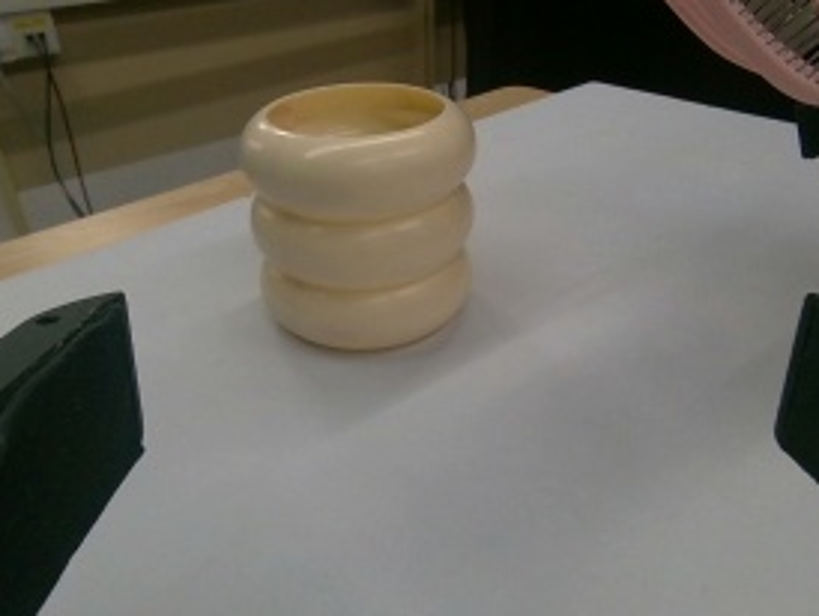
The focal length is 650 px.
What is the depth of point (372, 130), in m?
0.322
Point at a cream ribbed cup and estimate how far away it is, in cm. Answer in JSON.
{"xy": [360, 148], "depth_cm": 24.8}
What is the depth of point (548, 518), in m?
0.218
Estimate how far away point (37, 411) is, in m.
0.068
